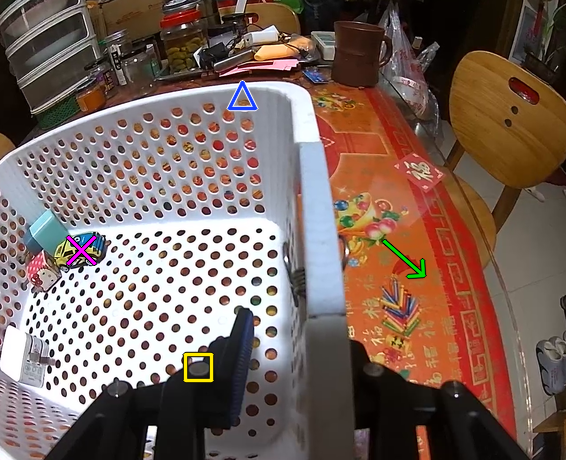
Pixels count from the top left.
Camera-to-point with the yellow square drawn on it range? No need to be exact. Estimated at 7 cm.
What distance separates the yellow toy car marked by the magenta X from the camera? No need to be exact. Depth: 20 cm.
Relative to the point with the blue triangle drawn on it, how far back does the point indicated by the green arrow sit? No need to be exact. 5 cm behind.
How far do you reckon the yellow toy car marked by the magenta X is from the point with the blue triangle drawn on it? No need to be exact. Somewhere around 19 cm.
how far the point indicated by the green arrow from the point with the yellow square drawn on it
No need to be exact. Estimated: 20 cm.
